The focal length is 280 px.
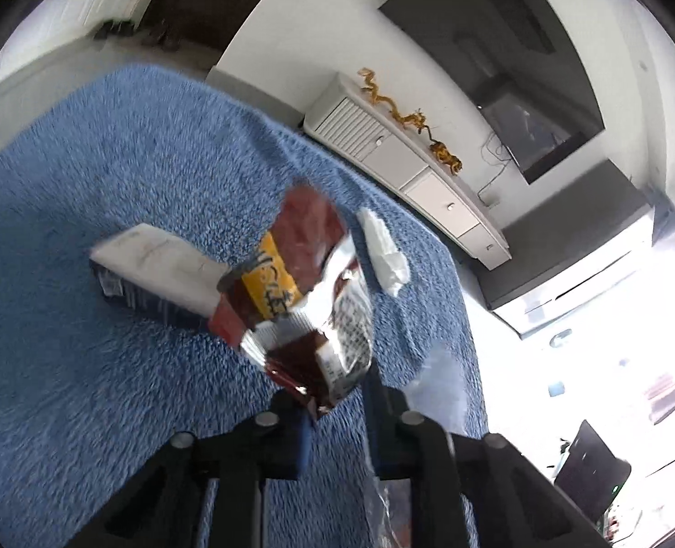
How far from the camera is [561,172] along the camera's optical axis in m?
1.573

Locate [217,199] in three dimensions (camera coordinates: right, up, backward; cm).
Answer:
(-10.0, 6.3, -21.2)

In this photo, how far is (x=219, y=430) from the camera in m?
0.130

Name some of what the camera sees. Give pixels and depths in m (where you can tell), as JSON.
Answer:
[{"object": "white flat box", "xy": [157, 269]}, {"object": "blue rug", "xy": [116, 168], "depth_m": 0.156}]

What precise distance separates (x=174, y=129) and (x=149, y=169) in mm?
66

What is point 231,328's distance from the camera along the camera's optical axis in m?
0.078

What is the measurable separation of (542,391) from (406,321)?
3.552 m

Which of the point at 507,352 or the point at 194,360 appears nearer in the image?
the point at 194,360

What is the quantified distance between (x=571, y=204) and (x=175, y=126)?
2.522 meters

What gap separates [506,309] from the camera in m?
1.993

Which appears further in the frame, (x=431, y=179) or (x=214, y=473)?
(x=431, y=179)

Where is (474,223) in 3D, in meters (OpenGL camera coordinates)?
(0.923, 0.354, -1.705)

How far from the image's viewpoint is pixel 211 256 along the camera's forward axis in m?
0.184

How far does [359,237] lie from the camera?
31.8 centimetres

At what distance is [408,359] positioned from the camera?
269mm

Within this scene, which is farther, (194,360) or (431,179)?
(431,179)

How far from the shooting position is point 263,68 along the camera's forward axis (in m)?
1.148

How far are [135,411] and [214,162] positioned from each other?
216mm
